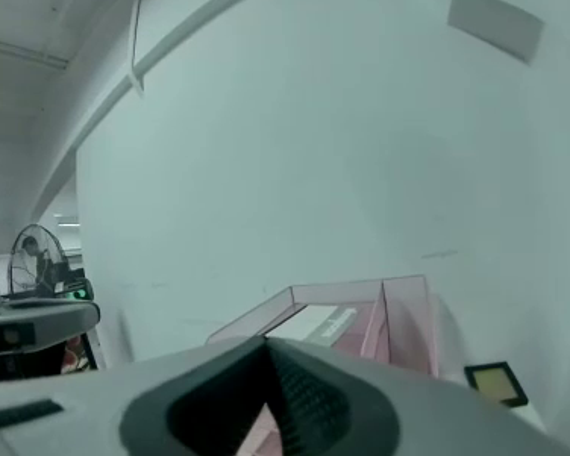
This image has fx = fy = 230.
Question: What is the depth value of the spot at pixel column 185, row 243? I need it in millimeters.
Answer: About 792 millimeters

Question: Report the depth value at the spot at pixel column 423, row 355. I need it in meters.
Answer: About 0.454 meters

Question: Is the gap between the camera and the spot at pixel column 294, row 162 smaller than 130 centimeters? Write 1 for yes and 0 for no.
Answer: 1

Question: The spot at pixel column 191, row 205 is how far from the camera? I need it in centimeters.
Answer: About 77.0 centimeters

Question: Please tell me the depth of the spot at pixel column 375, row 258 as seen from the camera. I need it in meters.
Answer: About 0.523 meters

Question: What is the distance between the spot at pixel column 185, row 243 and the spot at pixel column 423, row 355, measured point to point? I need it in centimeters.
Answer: About 80.5 centimeters

